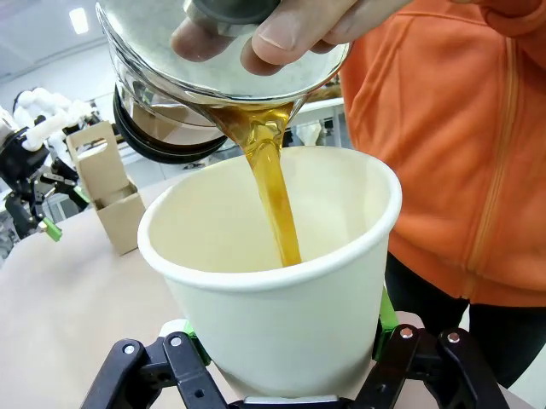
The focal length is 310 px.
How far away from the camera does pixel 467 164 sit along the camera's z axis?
0.749ft

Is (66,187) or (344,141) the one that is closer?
(66,187)

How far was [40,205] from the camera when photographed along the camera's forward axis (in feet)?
1.219

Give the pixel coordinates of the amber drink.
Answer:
[275, 192]

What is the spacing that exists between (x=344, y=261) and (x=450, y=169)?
23.0 cm

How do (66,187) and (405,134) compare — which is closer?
(405,134)

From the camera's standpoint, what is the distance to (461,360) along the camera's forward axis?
73 mm

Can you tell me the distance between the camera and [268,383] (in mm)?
90

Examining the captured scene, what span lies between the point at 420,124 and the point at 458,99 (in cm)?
4.7

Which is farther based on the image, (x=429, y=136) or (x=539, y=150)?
(x=429, y=136)

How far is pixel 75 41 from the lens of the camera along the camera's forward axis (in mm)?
4177

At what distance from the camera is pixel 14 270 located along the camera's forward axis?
1.700 ft

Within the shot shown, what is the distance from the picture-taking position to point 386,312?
11.1cm

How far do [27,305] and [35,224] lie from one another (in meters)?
0.163

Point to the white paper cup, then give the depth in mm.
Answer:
(281, 282), 65 mm

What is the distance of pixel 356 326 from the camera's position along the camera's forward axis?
0.273 feet

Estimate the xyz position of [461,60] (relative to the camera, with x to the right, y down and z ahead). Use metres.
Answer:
(0.151, -0.121, 0.197)

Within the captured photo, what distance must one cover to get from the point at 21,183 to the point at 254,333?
47.5cm

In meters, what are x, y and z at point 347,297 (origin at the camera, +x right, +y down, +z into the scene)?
(0.019, 0.022, 0.074)
